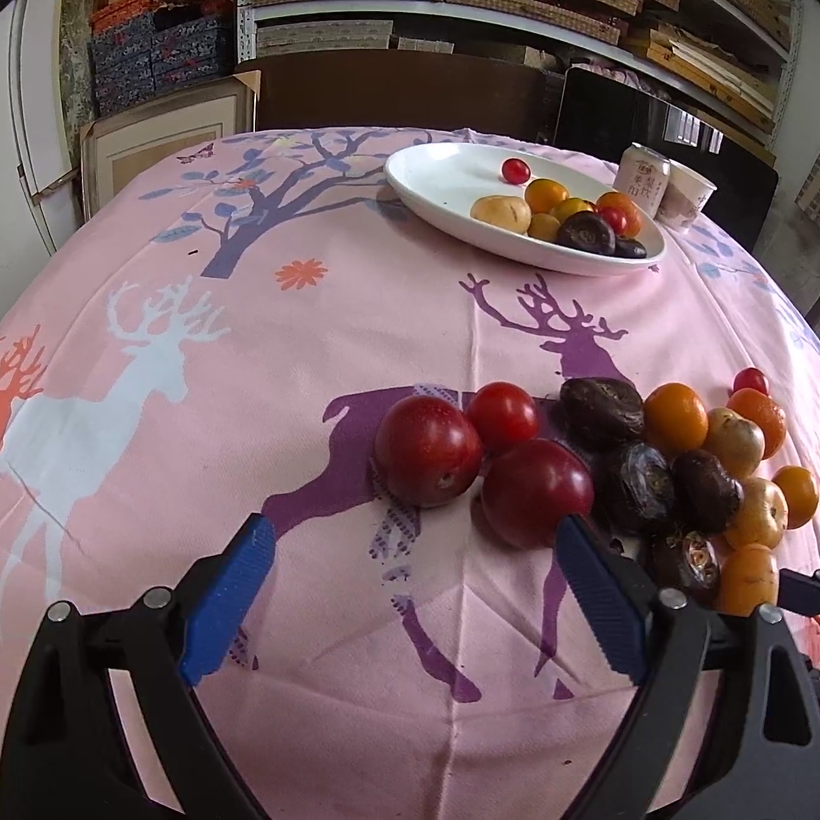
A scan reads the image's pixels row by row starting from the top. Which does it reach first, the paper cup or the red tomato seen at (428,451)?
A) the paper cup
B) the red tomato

A

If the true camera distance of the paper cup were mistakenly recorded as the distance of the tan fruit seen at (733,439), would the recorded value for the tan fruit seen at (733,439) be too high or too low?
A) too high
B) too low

A

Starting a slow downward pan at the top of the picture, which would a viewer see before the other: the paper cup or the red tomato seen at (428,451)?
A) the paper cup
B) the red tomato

A

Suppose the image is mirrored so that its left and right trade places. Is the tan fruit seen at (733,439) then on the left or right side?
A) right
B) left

B

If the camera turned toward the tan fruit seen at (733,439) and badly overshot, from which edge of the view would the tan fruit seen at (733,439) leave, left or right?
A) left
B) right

A

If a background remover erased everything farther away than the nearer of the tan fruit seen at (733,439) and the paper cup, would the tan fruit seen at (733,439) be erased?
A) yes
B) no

B

